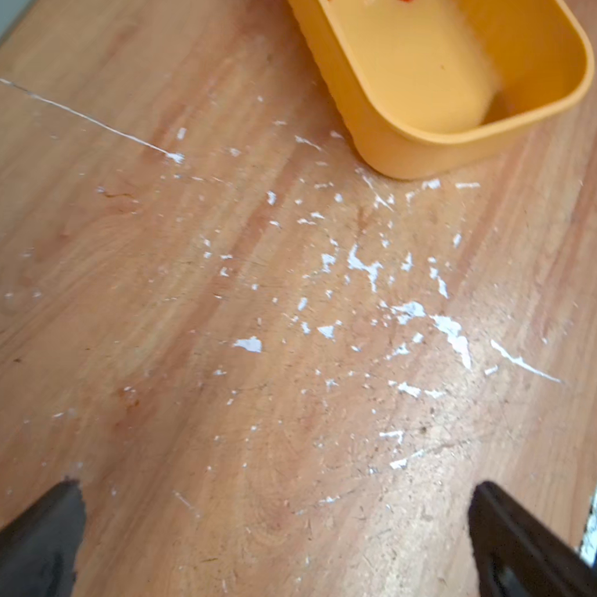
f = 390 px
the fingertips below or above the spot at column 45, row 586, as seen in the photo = Above.
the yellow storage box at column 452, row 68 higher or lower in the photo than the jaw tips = Higher.
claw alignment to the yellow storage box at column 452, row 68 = Right by 0.152 m and up by 0.087 m.
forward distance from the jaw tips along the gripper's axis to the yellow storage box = 0.304 m.
